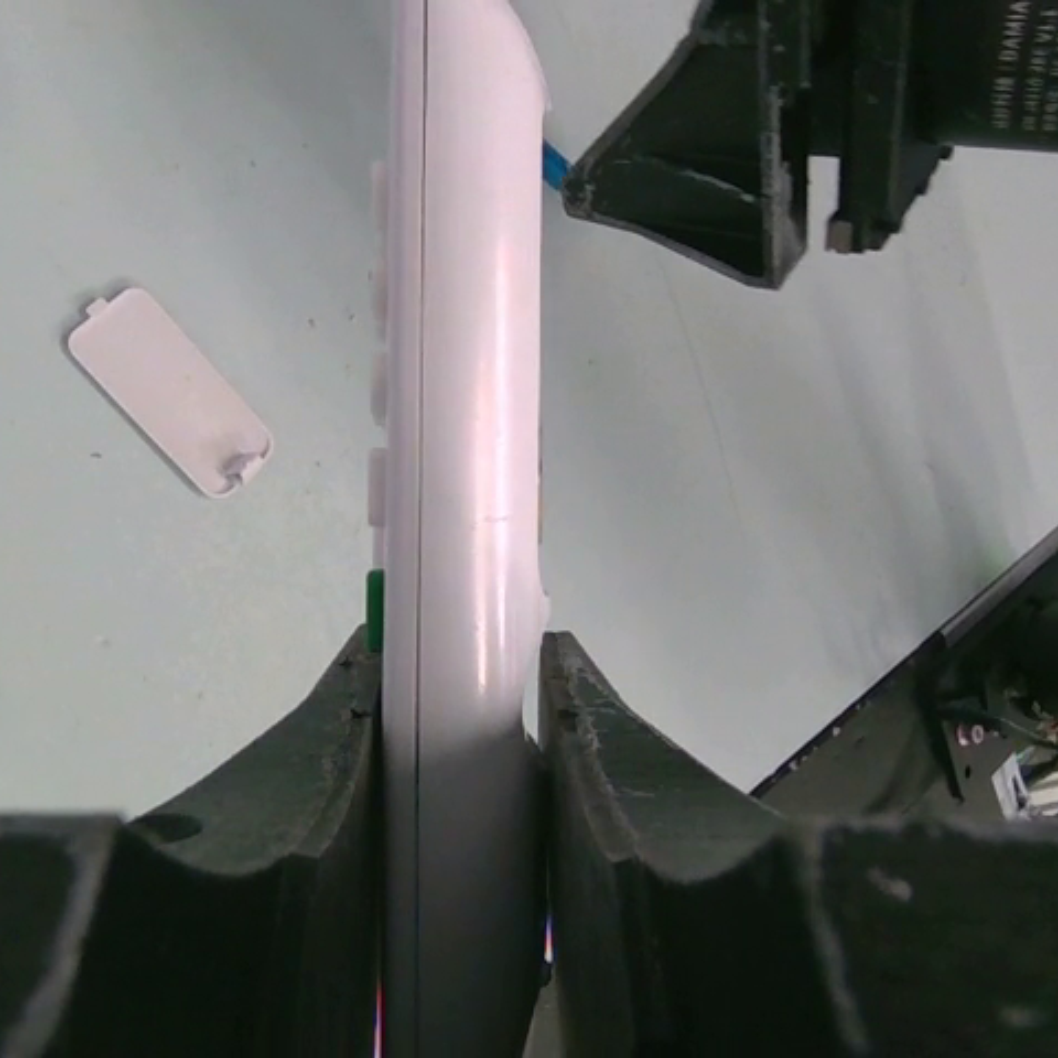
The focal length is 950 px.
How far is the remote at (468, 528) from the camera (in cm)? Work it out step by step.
True size ≈ 1.8 cm
Opposite edges: (382, 528), (538, 528)
Size in pixels = 538 - 382 = 156 px
Depth = focal length × true size / size in pixels = 950 × 1.8 / 156 = 11.0 cm
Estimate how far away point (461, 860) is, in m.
0.099
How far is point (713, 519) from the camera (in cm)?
39.3
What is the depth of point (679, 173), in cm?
25.7
